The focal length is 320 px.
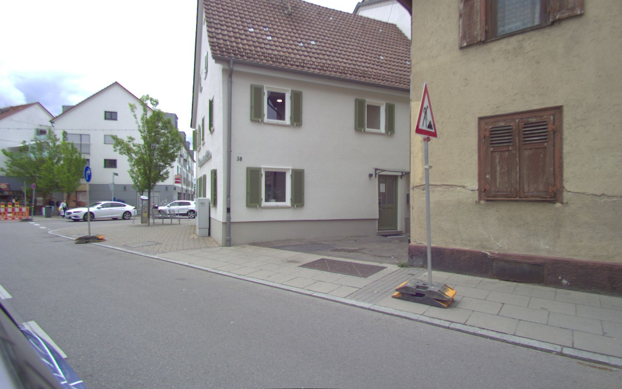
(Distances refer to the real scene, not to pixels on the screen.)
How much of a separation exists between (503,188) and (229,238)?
697cm

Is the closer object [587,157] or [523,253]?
[587,157]

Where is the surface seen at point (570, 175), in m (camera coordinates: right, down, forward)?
(4.02, -0.27, 4.92)

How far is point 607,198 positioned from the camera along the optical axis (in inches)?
183

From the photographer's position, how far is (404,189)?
40.1ft

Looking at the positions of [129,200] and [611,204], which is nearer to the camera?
[611,204]

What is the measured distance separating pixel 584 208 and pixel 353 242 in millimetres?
6567

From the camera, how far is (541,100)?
515 cm

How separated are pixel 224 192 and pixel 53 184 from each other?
1271 inches

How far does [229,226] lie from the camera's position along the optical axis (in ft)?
30.9

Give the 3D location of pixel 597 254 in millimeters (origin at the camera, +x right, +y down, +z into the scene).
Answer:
(4241, 862, 4706)

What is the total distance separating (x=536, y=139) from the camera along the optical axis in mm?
5215

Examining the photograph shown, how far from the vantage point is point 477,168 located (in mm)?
5747

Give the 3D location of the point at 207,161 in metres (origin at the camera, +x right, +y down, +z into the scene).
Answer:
(-3.81, -1.19, 12.49)

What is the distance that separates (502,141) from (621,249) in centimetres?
217

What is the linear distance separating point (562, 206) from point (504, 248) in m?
1.06

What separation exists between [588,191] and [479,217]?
4.97ft

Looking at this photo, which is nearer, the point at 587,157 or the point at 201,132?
the point at 587,157

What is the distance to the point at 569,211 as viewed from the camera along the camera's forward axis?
16.1 feet

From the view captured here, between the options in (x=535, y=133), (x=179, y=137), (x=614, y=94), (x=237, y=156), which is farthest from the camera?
(x=179, y=137)

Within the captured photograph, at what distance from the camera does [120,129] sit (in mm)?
38686

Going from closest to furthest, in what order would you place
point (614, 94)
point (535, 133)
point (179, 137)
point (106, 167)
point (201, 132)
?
point (614, 94), point (535, 133), point (201, 132), point (179, 137), point (106, 167)

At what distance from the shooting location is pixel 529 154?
5250 mm
